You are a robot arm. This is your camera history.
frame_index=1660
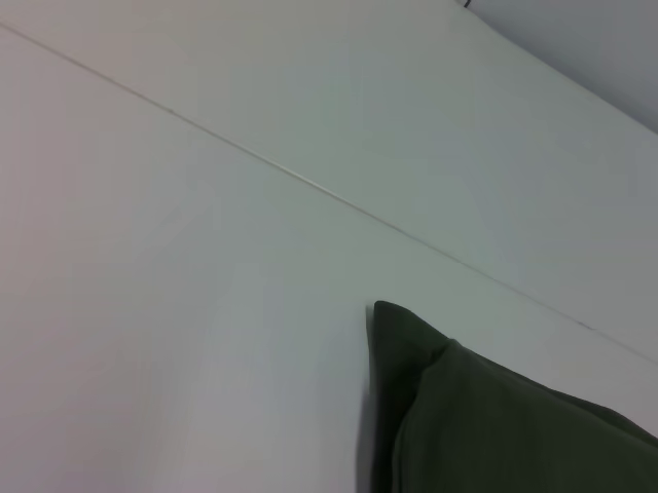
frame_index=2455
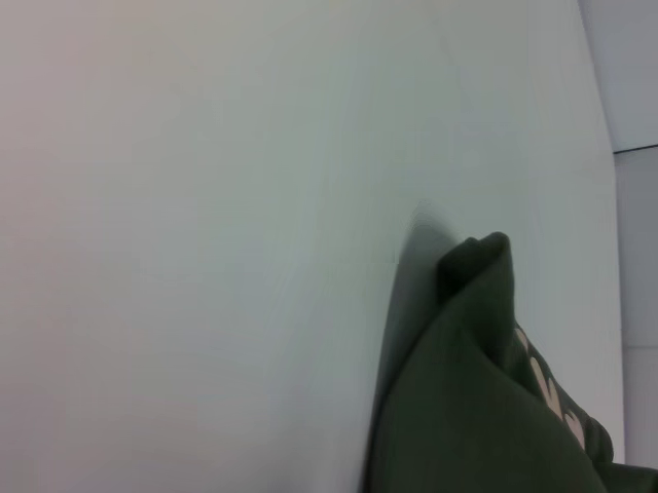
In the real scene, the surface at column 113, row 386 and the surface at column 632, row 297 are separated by 1.04 meters, point to point.
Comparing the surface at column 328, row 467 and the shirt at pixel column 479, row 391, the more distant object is the shirt at pixel column 479, row 391.
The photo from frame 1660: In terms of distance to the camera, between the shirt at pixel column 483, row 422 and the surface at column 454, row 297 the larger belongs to the surface at column 454, row 297.
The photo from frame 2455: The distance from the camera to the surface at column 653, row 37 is 0.97 meters.
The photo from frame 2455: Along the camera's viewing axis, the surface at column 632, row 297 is 1.02 meters out.
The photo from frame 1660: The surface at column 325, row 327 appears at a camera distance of 0.27 meters.
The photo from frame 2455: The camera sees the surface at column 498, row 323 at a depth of 0.27 meters.
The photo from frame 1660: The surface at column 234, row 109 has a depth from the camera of 0.37 meters.
